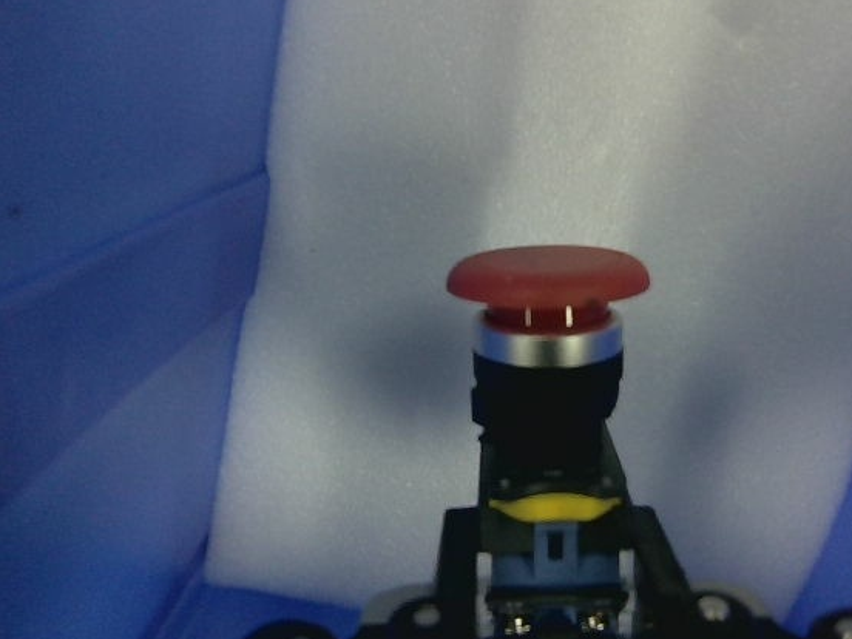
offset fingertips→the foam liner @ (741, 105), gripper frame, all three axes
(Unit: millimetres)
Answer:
48mm to the right, 101mm up, 25mm forward
